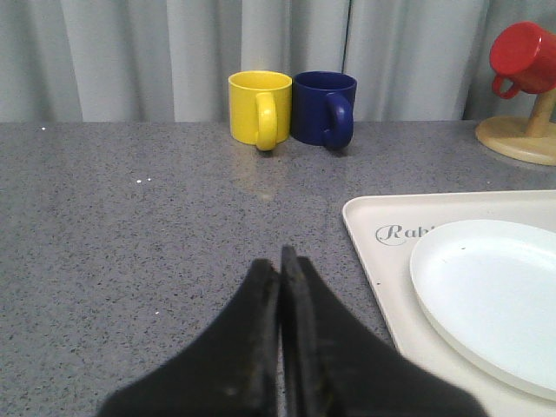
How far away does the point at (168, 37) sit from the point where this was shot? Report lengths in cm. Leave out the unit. 61.1
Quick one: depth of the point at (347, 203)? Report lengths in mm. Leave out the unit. 446
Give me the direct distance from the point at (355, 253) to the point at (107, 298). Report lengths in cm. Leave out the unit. 21.5
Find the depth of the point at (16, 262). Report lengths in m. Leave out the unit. 0.370
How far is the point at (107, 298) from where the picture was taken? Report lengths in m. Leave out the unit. 0.338
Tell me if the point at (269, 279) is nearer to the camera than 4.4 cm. no
